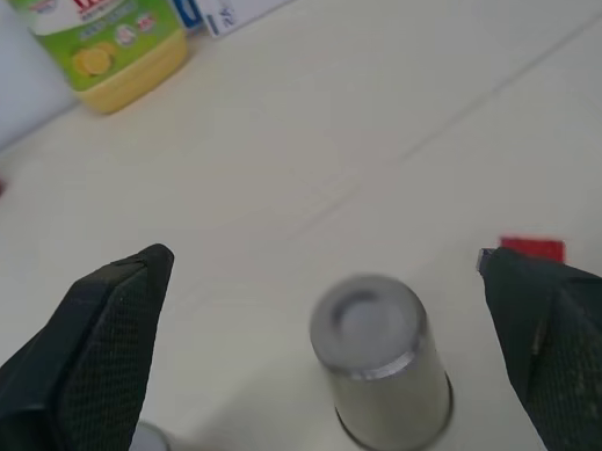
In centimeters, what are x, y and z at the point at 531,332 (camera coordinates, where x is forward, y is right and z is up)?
(7.9, 4.0, -1.8)

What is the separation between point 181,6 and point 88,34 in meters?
0.136

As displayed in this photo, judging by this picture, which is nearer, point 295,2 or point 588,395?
point 588,395

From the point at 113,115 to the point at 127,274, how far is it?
493 mm

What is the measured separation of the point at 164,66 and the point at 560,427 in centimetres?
53.9

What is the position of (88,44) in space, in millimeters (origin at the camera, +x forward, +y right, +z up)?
(474, -225, 193)

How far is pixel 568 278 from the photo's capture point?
0.075 m

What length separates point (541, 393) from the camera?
0.077 m

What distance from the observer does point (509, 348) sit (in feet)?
0.286

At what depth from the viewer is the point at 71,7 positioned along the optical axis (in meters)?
0.449

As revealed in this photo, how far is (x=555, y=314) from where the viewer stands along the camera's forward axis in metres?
0.073

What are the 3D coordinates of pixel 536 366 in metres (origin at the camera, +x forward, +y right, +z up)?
(0.079, 0.040, -0.024)

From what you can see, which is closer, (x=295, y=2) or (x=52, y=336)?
(x=52, y=336)

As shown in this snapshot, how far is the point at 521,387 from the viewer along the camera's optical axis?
0.083 metres

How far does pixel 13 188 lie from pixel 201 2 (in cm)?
30.3

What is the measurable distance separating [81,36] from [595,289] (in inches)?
20.65

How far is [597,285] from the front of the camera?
0.074 m

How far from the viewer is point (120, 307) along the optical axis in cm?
7.3

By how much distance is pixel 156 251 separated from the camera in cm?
9.7

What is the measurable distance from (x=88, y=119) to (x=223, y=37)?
190mm

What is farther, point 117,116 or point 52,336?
point 117,116
